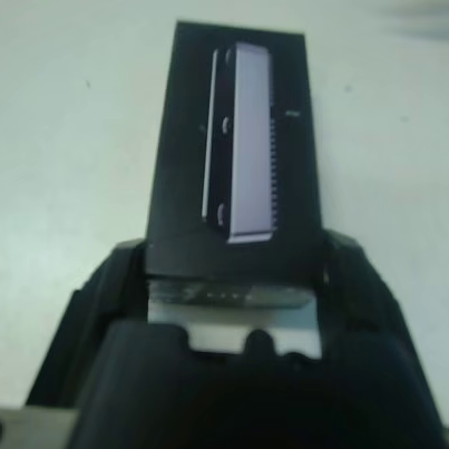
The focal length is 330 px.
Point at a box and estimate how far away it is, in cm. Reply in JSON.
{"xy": [235, 236], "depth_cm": 10.3}
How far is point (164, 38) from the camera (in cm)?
15.8
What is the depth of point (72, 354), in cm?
6.6
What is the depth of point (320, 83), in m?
0.159
